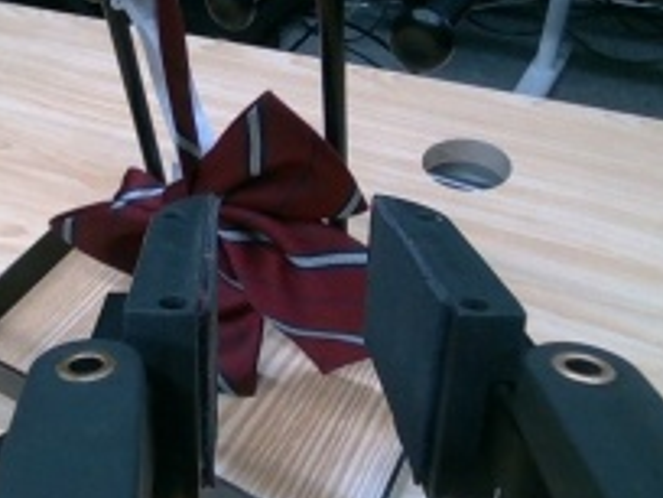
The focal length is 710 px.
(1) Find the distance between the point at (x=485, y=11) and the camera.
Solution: Roughly 187.8 cm from the viewpoint.
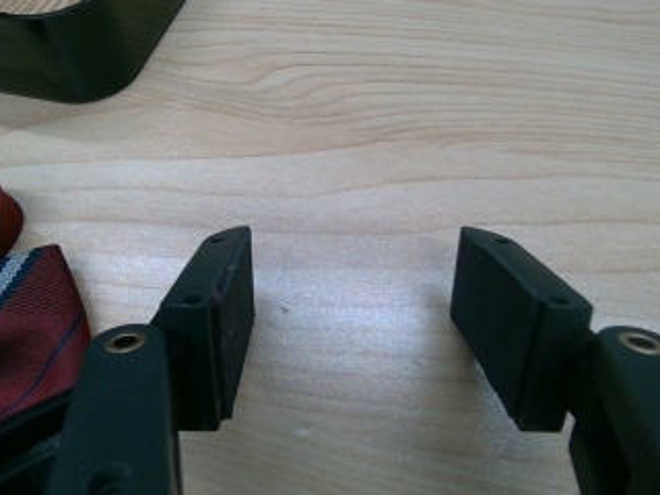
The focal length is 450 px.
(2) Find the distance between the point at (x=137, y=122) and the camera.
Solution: Roughly 13.8 cm from the viewpoint.
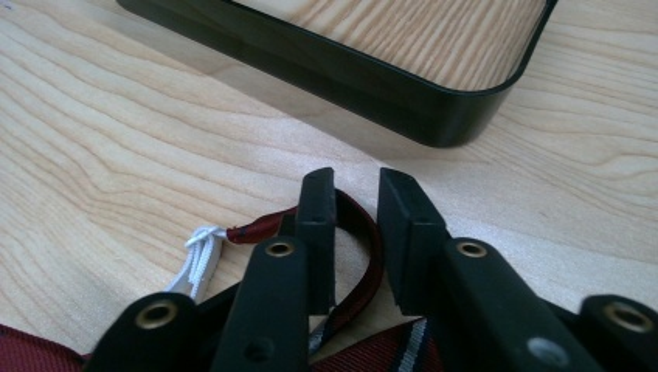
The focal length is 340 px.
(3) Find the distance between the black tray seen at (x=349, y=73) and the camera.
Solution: Roughly 11.3 cm from the viewpoint.
